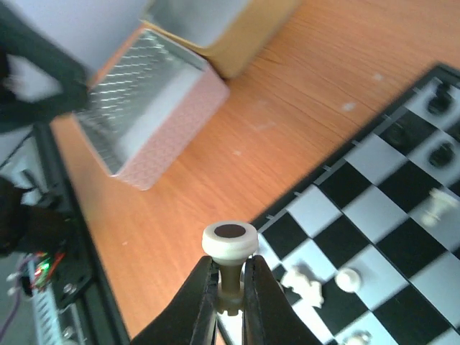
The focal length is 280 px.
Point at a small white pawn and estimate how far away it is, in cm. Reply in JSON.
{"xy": [443, 201], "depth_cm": 19.4}
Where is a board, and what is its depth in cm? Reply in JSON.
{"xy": [352, 215], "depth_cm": 21.8}
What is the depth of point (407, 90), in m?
0.234
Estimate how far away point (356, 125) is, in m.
0.259
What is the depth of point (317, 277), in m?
0.214
